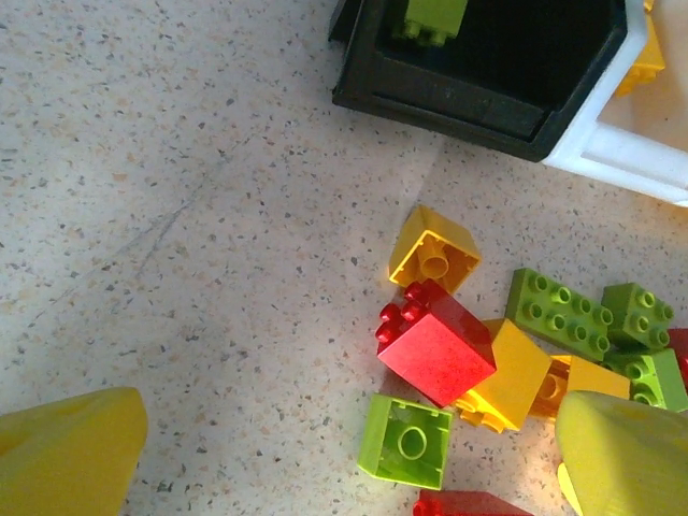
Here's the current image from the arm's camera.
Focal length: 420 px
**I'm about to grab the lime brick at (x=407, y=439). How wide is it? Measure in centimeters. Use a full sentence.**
The true width of the lime brick at (x=407, y=439) is 4 centimeters.

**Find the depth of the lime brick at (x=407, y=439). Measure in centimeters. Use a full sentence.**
The distance between the lens and the lime brick at (x=407, y=439) is 18 centimeters.

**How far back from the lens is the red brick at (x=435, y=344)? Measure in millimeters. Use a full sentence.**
The estimated depth of the red brick at (x=435, y=344) from the camera is 168 millimeters.

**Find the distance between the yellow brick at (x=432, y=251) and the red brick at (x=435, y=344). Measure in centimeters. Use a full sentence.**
A straight line from the yellow brick at (x=432, y=251) to the red brick at (x=435, y=344) would be 5 centimeters long.

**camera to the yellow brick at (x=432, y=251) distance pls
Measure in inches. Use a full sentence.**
The yellow brick at (x=432, y=251) lies at roughly 8 inches from the camera.

